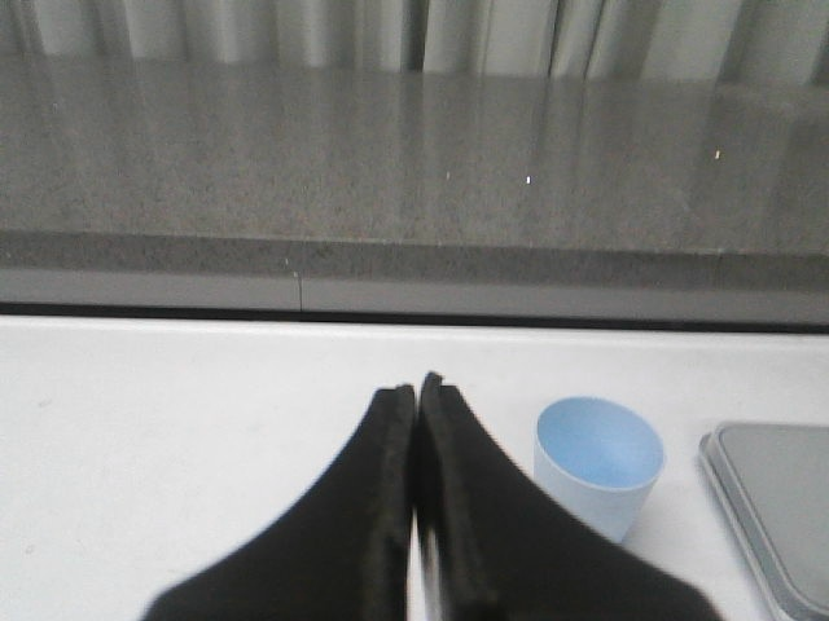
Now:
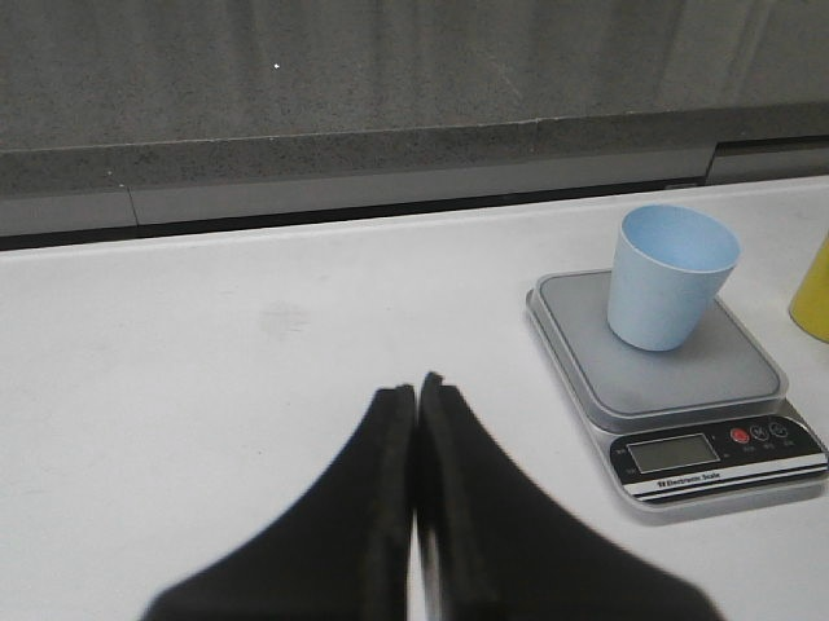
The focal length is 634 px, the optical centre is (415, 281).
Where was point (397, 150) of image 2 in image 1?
[562, 266]
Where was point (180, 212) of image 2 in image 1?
[342, 305]
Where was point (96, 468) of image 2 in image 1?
hidden
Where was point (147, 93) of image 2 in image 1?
[329, 192]
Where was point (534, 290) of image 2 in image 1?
[711, 435]
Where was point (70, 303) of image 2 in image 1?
[232, 381]
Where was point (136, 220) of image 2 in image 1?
[301, 306]
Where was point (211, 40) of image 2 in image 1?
[389, 147]
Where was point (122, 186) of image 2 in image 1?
[295, 275]
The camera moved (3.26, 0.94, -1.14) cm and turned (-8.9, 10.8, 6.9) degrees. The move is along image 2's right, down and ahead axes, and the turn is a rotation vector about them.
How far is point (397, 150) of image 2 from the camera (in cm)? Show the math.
In image 1: (562, 266)
Lens distortion: small
With the camera's turn undone = (562, 266) rotated by (8.9, -10.8, -6.9) degrees = (433, 157)
Disparity in x = 433 - 397 = 36 px
Pixels from centre = 433 - 415 = 18 px
Depth = (focal length * move right - pixels from centre * move ahead) / disparity = (634 * 3.26 - 18 * (-1.14)) / 36 = (2066.84 - (-20.52)) / 36 = 2087.36 / 36 = 58.0 cm
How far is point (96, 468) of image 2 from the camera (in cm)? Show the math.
In image 1: hidden, so can't triangulate
Depth by eye ≈ 40.1 cm
